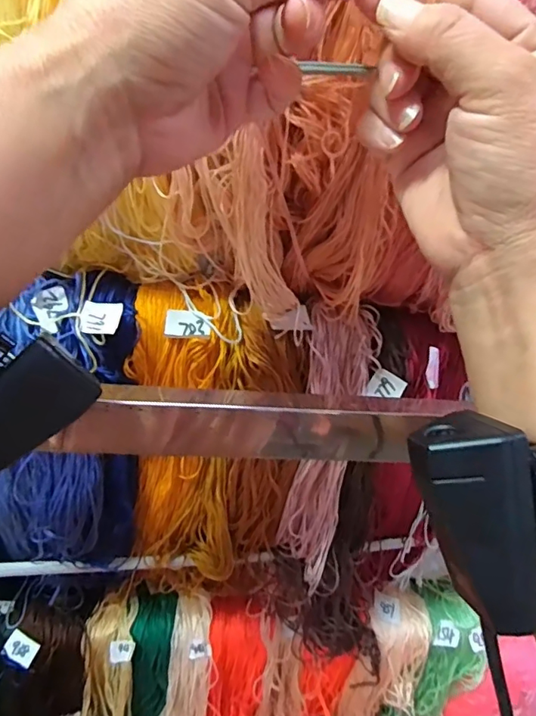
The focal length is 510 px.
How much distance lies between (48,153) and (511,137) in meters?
0.142

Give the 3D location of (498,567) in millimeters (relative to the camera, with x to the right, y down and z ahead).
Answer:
(74, 67, 163)

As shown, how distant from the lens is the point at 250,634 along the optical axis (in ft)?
1.448

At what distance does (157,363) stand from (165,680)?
12.42 inches

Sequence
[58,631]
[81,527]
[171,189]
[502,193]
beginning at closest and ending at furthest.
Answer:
[502,193] → [171,189] → [81,527] → [58,631]

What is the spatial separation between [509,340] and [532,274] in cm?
2.5

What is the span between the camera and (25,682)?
414 millimetres

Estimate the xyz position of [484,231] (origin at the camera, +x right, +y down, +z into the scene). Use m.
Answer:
(0.077, -0.045, 0.183)

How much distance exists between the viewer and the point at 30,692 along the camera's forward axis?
0.416 m

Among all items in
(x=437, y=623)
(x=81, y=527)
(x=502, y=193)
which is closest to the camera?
(x=502, y=193)

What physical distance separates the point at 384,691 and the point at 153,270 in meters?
0.442

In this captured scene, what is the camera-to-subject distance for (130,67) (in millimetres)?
148

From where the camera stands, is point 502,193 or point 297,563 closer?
point 502,193

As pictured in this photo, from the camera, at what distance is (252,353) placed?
308 millimetres

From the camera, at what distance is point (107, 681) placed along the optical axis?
436 mm

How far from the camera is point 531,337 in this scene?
7.10 inches

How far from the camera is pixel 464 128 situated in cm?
17.1

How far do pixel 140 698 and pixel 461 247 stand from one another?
474 mm

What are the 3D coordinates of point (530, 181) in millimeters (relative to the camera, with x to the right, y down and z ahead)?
(85, -57, 167)

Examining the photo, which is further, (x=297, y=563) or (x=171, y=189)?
(x=297, y=563)

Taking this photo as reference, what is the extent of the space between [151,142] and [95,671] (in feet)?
1.460

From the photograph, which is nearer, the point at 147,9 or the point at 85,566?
the point at 147,9

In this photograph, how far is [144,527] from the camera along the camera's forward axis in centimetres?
36.6
